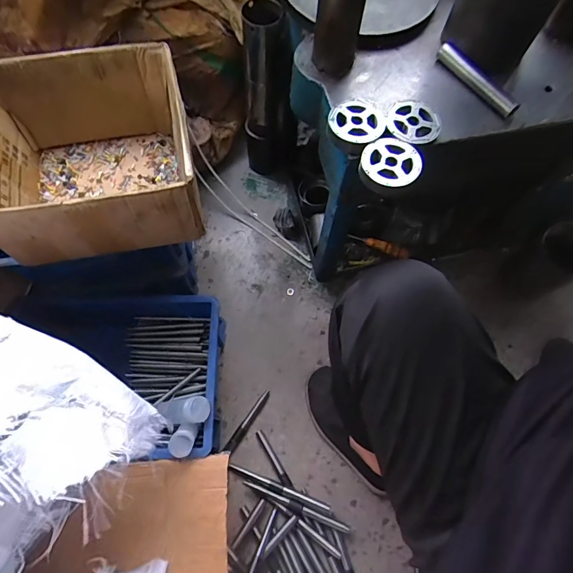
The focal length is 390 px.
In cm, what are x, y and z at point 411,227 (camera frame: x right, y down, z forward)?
(29.8, -14.1, 92.9)

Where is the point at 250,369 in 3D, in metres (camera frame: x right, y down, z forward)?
(-0.082, 0.187, 0.879)

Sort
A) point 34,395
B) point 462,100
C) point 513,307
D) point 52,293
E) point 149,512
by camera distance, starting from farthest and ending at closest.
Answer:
point 513,307 → point 52,293 → point 149,512 → point 462,100 → point 34,395

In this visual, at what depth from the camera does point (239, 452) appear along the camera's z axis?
80.9 cm

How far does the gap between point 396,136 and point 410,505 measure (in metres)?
0.454

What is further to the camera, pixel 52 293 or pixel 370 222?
pixel 370 222

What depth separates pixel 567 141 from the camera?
639 mm

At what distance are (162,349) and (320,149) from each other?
1.684ft

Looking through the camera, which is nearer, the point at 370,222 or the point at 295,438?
the point at 295,438

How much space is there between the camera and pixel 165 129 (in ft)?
2.357

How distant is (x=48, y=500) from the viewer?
43.6cm

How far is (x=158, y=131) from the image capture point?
724 mm

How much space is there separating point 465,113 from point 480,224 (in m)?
0.421

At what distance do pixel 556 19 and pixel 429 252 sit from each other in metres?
0.495

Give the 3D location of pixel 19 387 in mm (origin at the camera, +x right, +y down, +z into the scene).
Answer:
(-325, 123, 474)

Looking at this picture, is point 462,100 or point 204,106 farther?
point 204,106

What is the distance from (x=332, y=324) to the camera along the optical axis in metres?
0.463

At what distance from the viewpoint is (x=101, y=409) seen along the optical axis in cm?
51.6

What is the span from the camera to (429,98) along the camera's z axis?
57.3cm

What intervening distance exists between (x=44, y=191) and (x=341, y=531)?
0.823 m

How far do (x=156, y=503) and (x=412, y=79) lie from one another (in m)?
0.789

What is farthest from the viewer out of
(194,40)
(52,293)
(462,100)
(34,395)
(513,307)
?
(513,307)

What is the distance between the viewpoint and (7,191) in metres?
0.595
